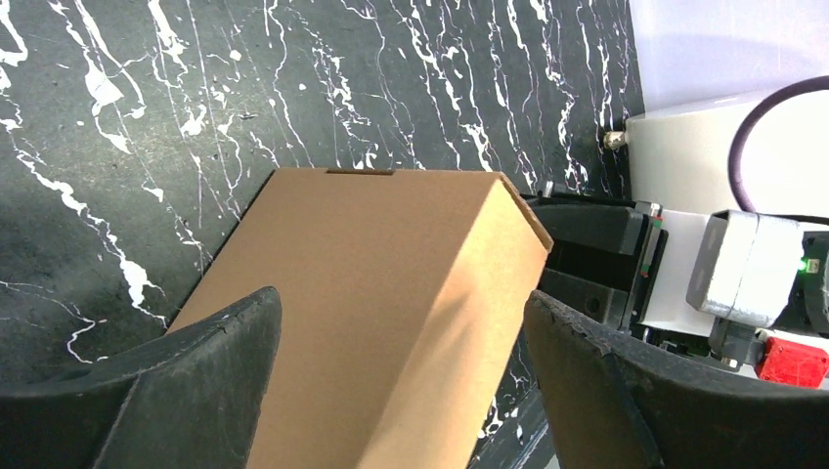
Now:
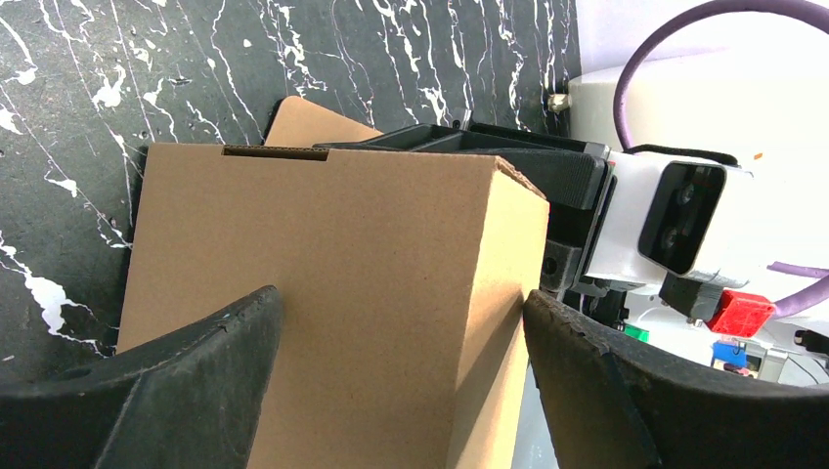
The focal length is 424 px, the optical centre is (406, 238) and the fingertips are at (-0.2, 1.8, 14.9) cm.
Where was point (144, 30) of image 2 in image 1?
[222, 78]
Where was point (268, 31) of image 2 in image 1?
[320, 77]
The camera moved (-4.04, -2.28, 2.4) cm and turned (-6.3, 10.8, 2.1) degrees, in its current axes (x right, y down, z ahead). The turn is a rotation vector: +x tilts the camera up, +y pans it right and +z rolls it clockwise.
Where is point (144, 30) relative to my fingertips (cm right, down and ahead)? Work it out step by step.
In image 1: (222, 78)
Lens distortion: small
With the camera's turn undone = (222, 78) rotated by (6.3, -10.8, -2.1) degrees = (96, 9)
Disparity in x = 96 - 144 = -48 px
Pixels from centre = 96 - 406 = -310 px
Depth = (focal length * move right - pixels from centre * move ahead) / disparity = (424 * (-4.04) - (-310) * 2.4) / (-48) = (-1712.96 - (-744)) / (-48) = -968.96 / (-48) = 20.2 cm
Right of the camera ~ -12.7 cm
Down from the camera ~ -10.0 cm
Offset = (right, down, depth) - fingertips = (-12.7, -10.0, 20.2) - (-0.2, 1.8, 14.9) = (-12.5, -11.8, 5.3) cm
Between the fingers? no
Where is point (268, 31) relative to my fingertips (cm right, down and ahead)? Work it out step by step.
In image 1: (320, 77)
Lens distortion: small
With the camera's turn undone = (320, 77) rotated by (6.3, -10.8, -2.1) degrees = (218, 14)
Disparity in x = 218 - 268 = -50 px
Pixels from centre = 218 - 406 = -188 px
Depth = (focal length * move right - pixels from centre * move ahead) / disparity = (424 * (-4.04) - (-188) * 2.4) / (-50) = (-1712.96 - (-451.2)) / (-50) = -1261.76 / (-50) = 25.2 cm
Right of the camera = (x - centre x) * depth / focal length = (268 - 406) * 25.2 / 424 = -8.2 cm
Down from the camera = (y - centre y) * depth / focal length = (31 - 238) * 25.2 / 424 = -12.3 cm
Offset = (right, down, depth) - fingertips = (-8.2, -12.3, 25.2) - (-0.2, 1.8, 14.9) = (-8.0, -14.1, 10.3) cm
Between the fingers? no
